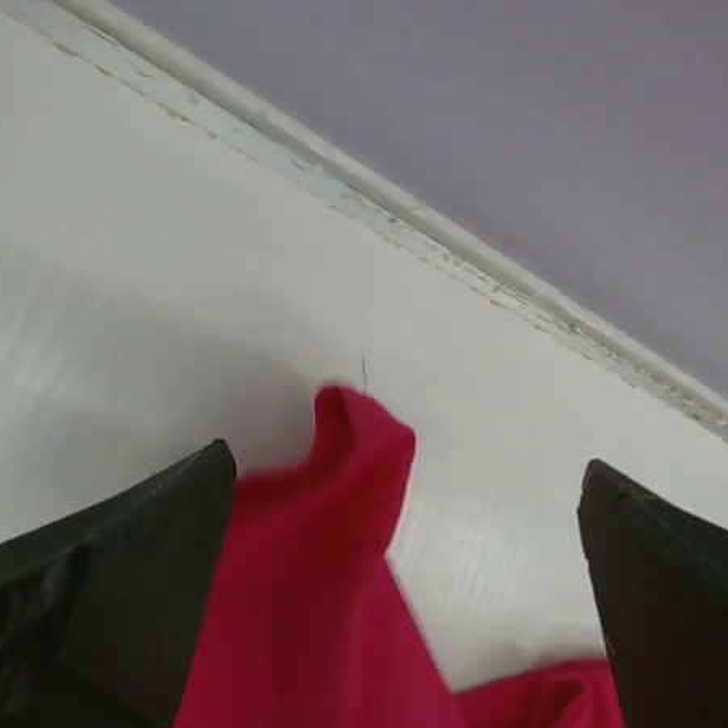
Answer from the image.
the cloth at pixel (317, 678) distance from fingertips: 100mm
